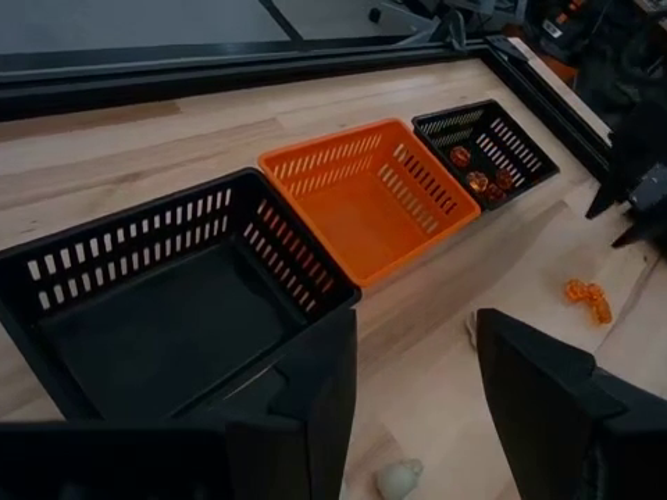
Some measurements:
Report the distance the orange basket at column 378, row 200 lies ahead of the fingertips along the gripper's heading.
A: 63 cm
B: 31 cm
B

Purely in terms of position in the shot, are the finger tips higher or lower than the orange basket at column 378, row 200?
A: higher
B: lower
B

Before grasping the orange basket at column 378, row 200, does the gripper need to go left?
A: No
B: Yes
B

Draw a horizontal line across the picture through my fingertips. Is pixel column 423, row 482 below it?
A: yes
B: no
A

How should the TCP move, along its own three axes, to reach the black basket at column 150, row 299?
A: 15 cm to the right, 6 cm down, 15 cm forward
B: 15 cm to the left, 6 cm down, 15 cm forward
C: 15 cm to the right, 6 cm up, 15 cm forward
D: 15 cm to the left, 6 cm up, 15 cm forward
B

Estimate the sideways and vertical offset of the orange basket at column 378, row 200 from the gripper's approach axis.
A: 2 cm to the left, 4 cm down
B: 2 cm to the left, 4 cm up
A

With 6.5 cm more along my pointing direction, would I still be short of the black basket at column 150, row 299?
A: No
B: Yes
B

